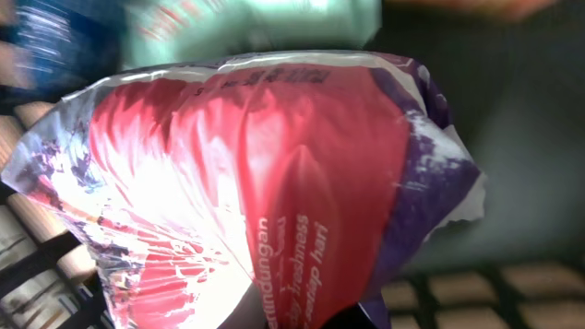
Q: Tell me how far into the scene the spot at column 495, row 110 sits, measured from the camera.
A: around 0.139 m
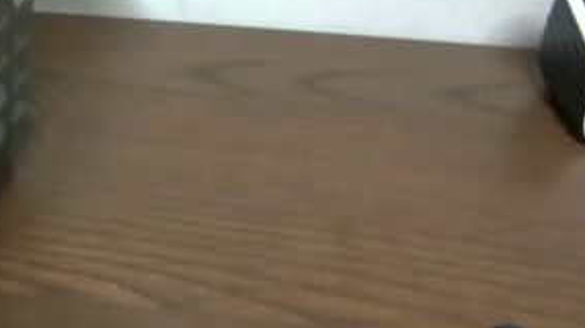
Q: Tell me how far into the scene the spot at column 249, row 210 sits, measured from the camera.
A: around 0.384 m
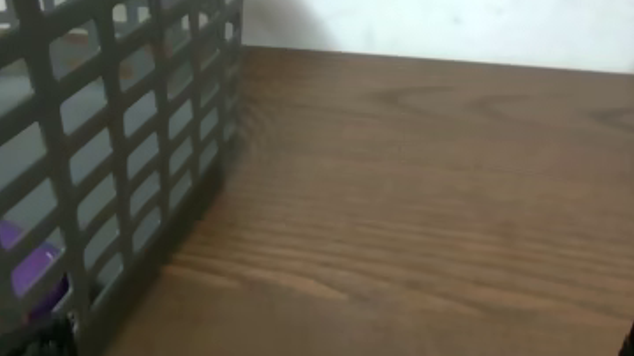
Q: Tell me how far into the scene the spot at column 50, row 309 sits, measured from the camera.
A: around 0.251 m
